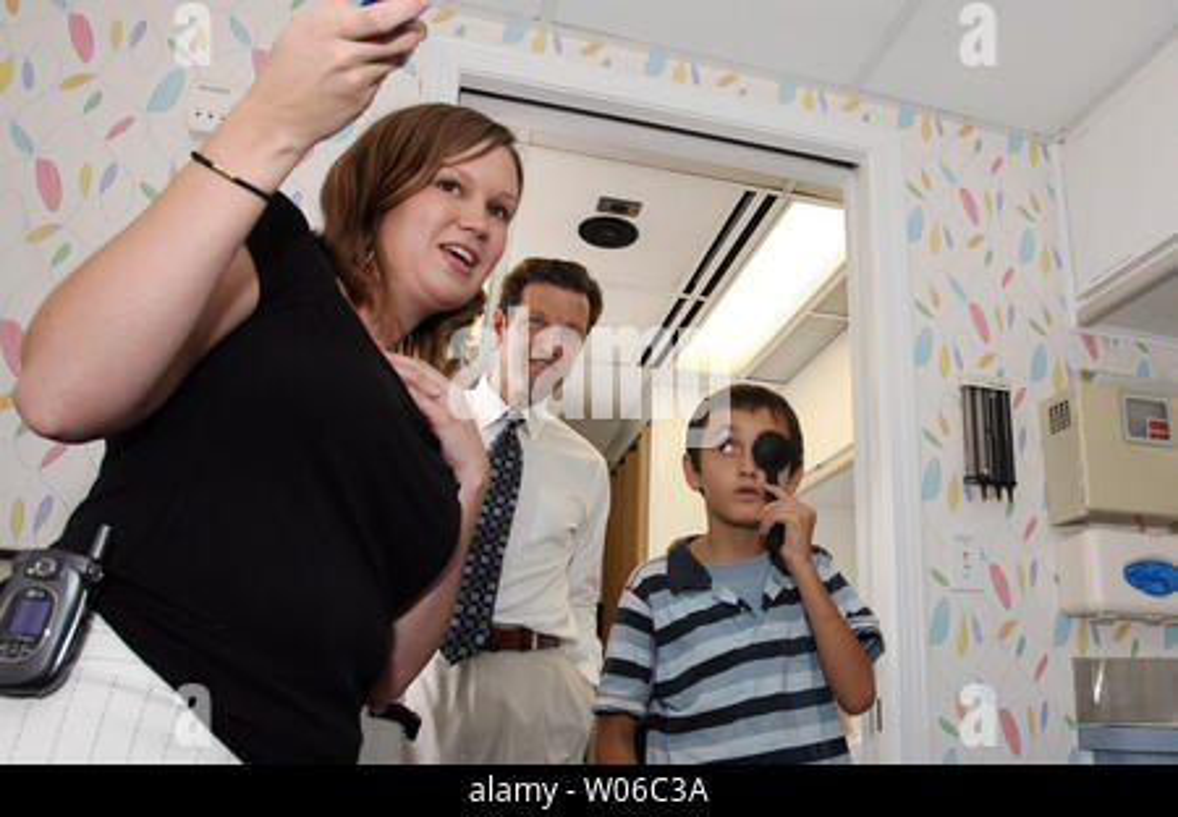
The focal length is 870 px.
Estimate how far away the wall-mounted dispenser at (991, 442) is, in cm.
169.2
